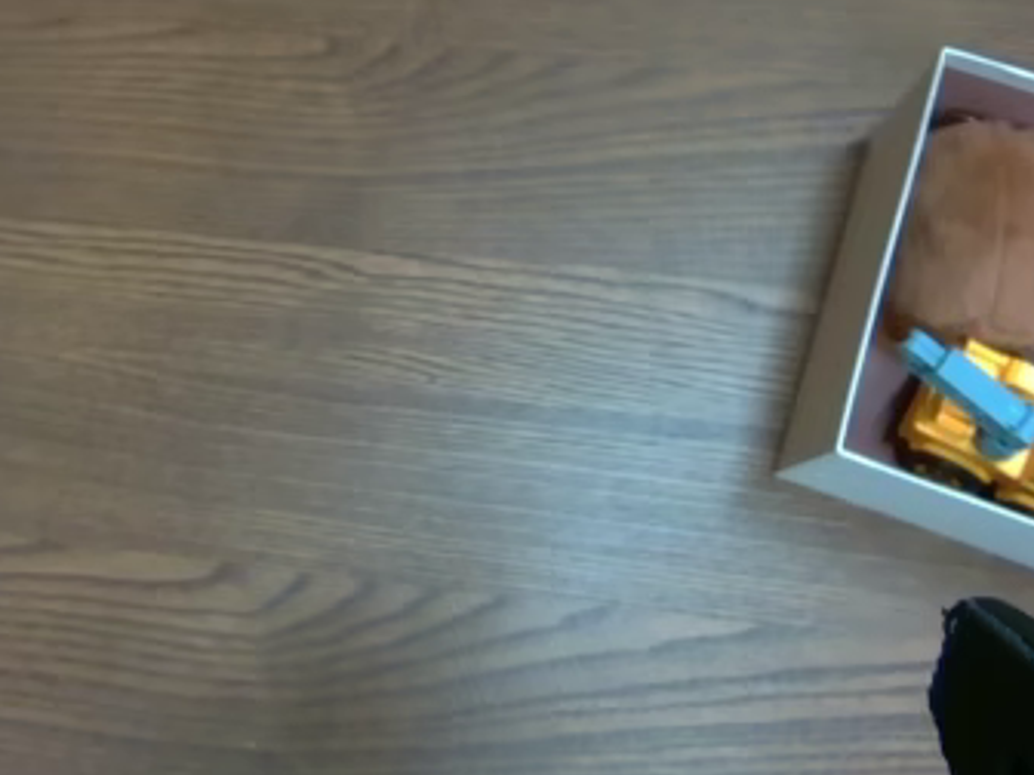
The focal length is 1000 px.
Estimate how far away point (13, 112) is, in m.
0.543
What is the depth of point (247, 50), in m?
0.550
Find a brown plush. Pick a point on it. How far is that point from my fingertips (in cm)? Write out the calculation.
Where the fingertips would meet: pixel (450, 634), depth ≈ 9.5 cm
Brown plush: pixel (983, 244), depth ≈ 41.7 cm
Ahead = object depth - fingertip depth = 41.7 - 9.5 = 32.2 cm
Right of the fingertips ≈ 22.0 cm
Down from the fingertips ≈ -4.9 cm
Straight-line distance = sqrt(ahead^2 + right^2 + down^2) = sqrt(32.2^2 + 22.0^2 + (-4.9)^2) = 39.3 cm
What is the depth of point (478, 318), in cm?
50.3
